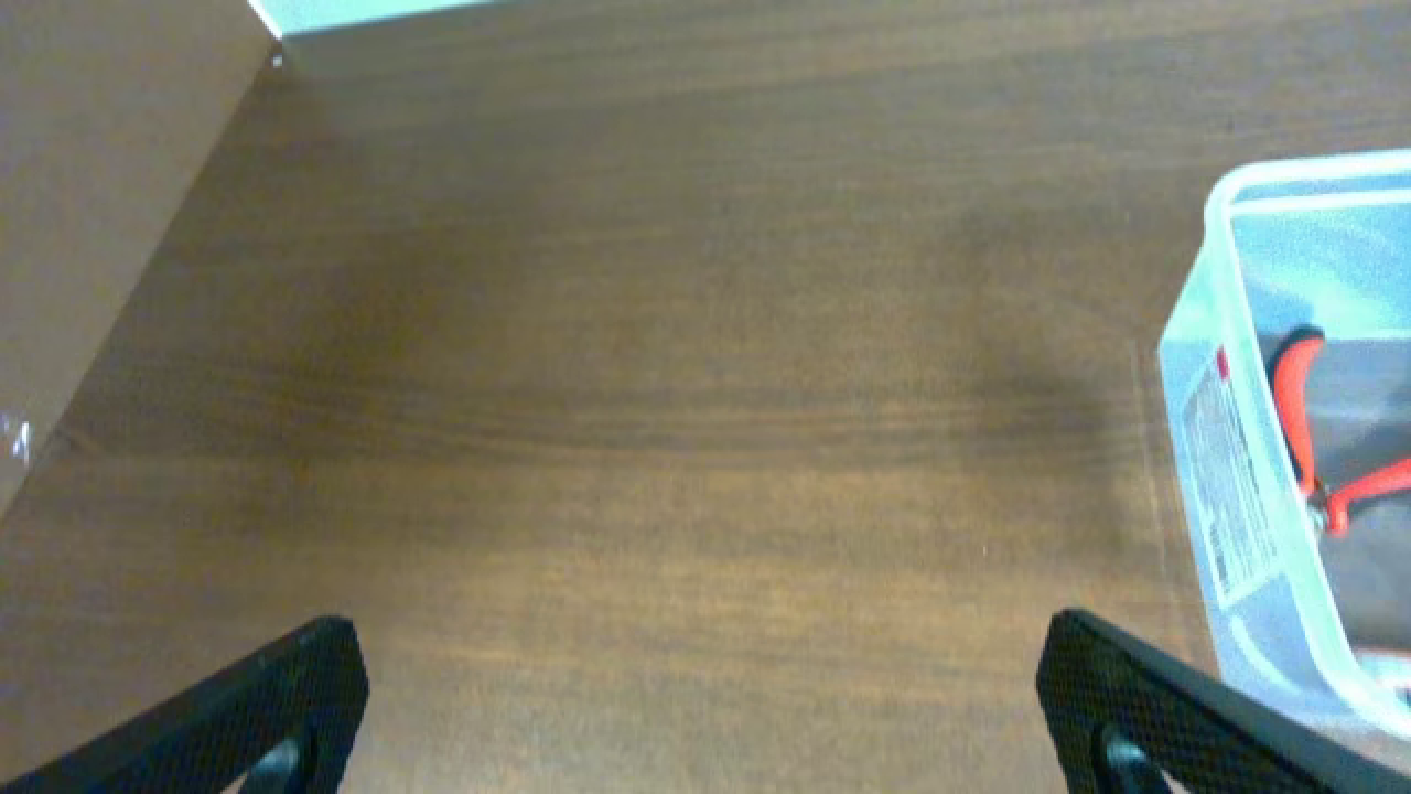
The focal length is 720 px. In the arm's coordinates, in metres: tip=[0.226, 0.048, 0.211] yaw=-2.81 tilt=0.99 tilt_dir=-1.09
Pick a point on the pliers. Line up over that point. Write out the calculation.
Pliers: at (1354, 492)
Spot straight below the gripper: (829, 754)
Error right in the picture ≈ 0.210 m
Error up in the picture ≈ 0.087 m
Picture right, in the arm's axes = (cos(yaw), sin(yaw)) = (cos(-2.81), sin(-2.81)) = (-0.946, -0.326)
Picture up, in the arm's axes = (-sin(yaw), cos(yaw)) = (0.326, -0.946)
Move = error right × picture right + error up × picture up = 0.210 × (-0.946, -0.326) + 0.087 × (0.326, -0.946) = (-0.170, -0.151) m
Target = tip + move = (0.226, 0.048) + (-0.170, -0.151) = (0.056, -0.103) m
Length of the move = √((-0.170)² + (-0.151)²) = 0.227 m
Lined up before moving (within 0.02 m)? 0.227 ≥ 0.02, so no
